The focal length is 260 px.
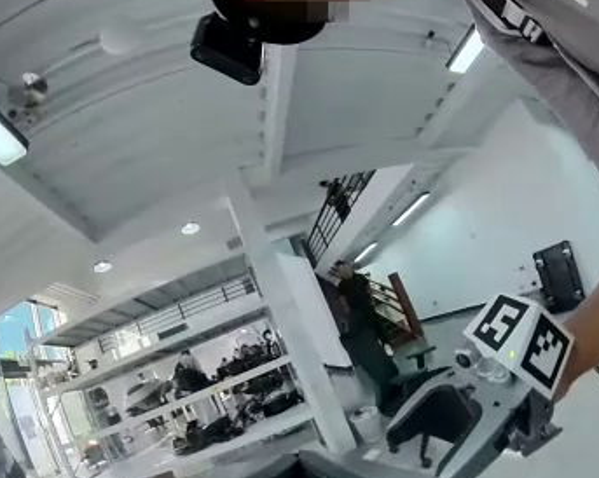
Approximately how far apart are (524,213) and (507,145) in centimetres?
114.0

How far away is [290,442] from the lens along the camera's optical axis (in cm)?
199.6

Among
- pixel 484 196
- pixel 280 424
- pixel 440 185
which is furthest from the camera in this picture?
pixel 440 185

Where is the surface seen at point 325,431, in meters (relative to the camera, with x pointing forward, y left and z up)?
(1.776, -0.228, -1.574)

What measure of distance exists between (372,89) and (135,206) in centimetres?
270.9

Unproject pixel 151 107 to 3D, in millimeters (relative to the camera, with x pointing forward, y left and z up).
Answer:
(1868, 1068, 1040)

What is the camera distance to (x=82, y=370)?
1881mm

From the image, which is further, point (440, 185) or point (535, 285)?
point (440, 185)

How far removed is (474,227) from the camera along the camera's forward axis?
4.913 meters

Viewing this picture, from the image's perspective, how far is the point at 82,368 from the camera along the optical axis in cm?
189.1

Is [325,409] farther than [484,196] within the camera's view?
No

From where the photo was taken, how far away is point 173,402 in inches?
58.32

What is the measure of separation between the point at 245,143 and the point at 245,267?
124.8 centimetres

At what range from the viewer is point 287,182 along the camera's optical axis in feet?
10.653

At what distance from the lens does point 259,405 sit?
5.923 ft

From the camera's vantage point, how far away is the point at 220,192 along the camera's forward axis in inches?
116.59

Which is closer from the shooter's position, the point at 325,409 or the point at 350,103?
the point at 325,409

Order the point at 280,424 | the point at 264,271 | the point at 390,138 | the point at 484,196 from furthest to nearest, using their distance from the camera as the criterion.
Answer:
1. the point at 484,196
2. the point at 390,138
3. the point at 264,271
4. the point at 280,424

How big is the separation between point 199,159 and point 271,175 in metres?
0.821

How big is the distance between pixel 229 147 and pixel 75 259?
202.1 centimetres

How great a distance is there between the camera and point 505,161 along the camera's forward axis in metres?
3.932

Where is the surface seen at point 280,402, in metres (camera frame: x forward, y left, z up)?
(1.882, 0.164, -1.331)

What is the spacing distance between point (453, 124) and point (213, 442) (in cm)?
489.0
